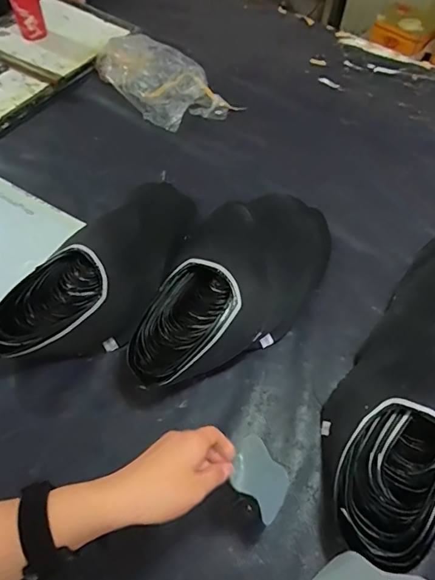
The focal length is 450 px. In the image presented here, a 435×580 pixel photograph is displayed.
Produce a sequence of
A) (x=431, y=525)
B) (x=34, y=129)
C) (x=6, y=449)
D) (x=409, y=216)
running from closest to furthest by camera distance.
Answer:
(x=431, y=525) < (x=6, y=449) < (x=409, y=216) < (x=34, y=129)

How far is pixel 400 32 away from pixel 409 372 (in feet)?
6.32

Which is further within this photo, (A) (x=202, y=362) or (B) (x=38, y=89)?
(B) (x=38, y=89)

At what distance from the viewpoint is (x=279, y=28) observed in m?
1.06

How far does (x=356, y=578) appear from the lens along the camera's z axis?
30.1 centimetres

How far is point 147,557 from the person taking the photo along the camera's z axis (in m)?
0.48

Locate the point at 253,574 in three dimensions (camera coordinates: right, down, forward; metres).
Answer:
(0.037, 0.297, 0.465)

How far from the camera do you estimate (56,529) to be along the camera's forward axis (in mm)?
332

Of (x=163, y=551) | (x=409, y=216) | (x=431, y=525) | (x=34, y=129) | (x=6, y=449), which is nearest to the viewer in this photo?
(x=431, y=525)

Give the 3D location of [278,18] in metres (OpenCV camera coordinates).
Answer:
(0.151, -0.672, 1.102)

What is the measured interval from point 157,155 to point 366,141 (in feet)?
1.38

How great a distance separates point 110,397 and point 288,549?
26.5 cm

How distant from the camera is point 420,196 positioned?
81.8 cm

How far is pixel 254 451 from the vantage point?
0.45m

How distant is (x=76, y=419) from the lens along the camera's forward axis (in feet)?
1.79

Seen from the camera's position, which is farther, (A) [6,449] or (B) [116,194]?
(B) [116,194]

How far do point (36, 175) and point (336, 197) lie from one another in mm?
546

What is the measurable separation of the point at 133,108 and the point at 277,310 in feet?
1.83

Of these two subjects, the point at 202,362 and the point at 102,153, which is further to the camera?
the point at 102,153

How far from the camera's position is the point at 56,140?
0.85 meters

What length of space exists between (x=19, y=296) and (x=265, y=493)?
380mm

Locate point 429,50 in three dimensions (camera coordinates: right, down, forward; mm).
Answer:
(912, -1032, 1917)

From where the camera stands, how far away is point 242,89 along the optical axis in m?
0.94
